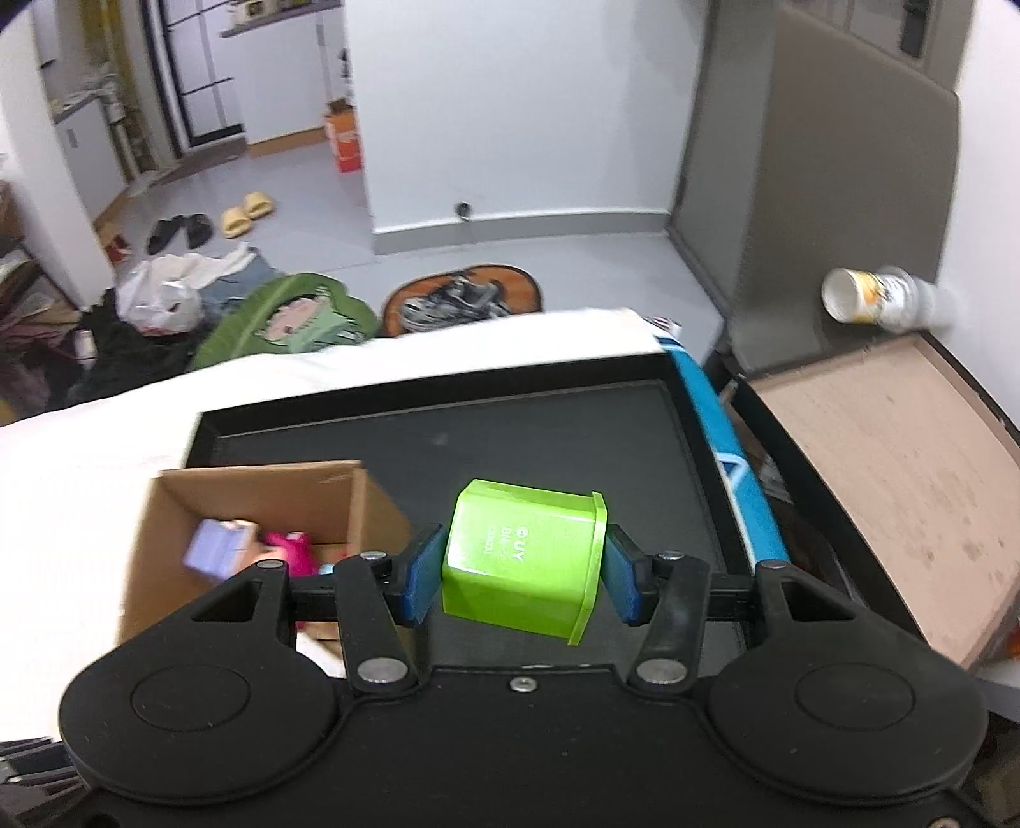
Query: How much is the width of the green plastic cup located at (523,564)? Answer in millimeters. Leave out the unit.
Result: 44
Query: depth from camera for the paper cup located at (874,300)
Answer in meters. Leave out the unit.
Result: 0.427
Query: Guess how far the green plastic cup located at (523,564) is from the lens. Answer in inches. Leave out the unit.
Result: 5.1
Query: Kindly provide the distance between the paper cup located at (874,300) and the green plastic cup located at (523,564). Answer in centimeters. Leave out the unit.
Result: 53.3
